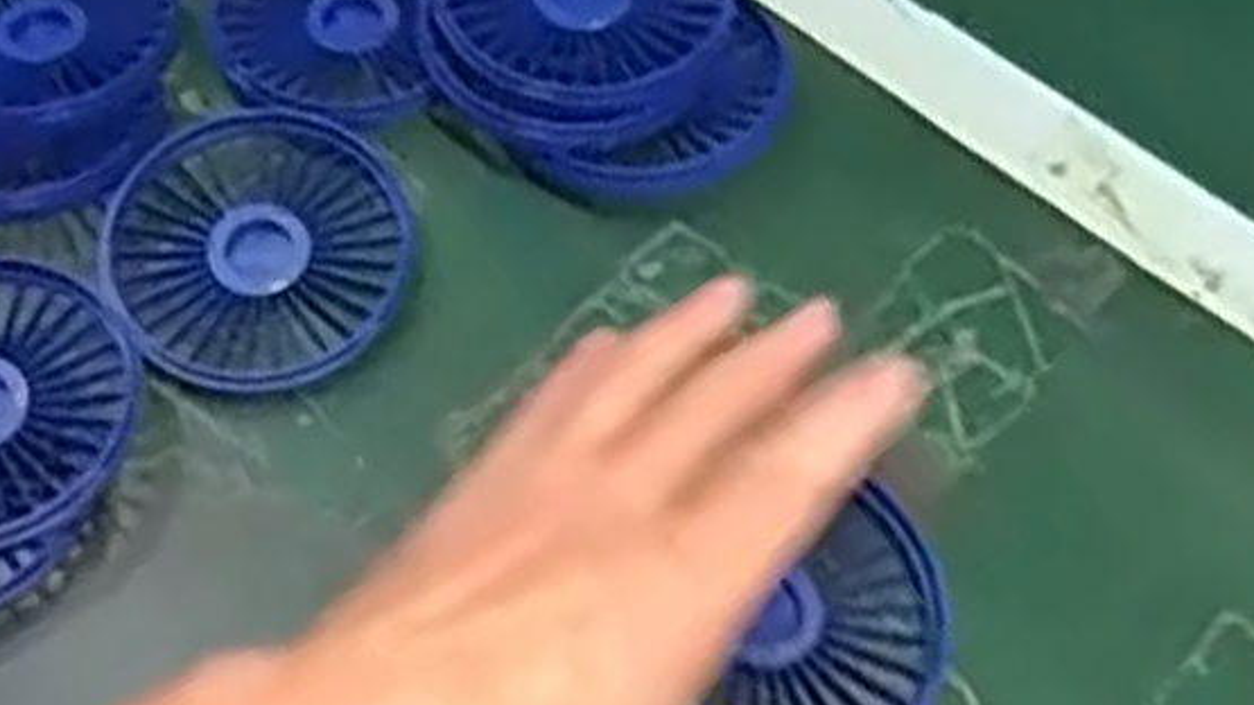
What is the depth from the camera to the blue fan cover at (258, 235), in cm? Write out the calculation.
Opposite edges: (100, 253), (419, 253)
Real span across the line of sight ≈ 9.2 cm
Span in pixels = 419 - 100 = 319 px
Focal length ≈ 1760 px
Distance = focal length * real span / span in pixels = 1760 * 9.2 / 319 = 50.8 cm
